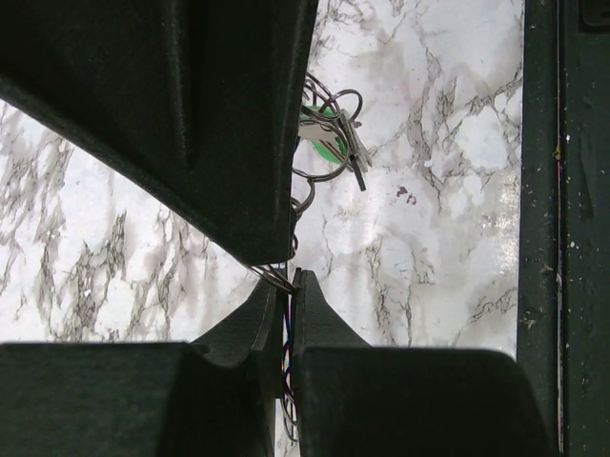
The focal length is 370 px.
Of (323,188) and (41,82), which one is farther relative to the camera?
(323,188)

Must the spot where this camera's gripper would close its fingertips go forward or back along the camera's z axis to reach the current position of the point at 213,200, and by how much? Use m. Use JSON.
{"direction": "back", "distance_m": 0.059}

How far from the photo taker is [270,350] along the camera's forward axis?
0.264 ft

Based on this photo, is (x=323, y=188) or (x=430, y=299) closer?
(x=430, y=299)

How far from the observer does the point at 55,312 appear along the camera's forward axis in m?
0.388

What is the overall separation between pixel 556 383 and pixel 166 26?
1.043ft

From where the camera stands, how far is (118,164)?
0.075 m

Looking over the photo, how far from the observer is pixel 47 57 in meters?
0.063

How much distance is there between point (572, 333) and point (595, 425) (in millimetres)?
60

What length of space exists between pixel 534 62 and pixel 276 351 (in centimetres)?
35.4

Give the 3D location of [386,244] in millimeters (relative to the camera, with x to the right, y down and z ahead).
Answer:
(66, 9, 315)

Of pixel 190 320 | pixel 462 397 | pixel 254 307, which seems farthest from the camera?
pixel 190 320

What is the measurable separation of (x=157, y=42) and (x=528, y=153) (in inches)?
12.51

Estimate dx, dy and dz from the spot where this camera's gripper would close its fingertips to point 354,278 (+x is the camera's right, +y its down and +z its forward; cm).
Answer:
(4.5, 1.9, 16.6)

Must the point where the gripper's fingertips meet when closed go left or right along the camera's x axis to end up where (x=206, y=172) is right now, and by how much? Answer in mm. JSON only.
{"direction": "left", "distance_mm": 17}

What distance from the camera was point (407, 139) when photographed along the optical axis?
1.088ft

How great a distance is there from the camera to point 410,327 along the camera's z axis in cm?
29.4

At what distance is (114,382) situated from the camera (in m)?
0.031

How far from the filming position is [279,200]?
9.9 centimetres

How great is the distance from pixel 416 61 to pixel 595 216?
0.656 feet

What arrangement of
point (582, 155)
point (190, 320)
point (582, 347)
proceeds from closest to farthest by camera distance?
point (582, 347) → point (582, 155) → point (190, 320)

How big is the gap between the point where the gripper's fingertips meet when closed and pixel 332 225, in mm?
186

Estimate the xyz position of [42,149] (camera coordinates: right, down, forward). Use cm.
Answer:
(-32.5, -10.3, 45.2)

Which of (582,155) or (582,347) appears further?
(582,155)

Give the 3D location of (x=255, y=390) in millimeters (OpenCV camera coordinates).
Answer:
(-8, 26, 60)

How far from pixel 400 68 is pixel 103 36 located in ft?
1.095

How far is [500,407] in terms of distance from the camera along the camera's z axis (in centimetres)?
3.0
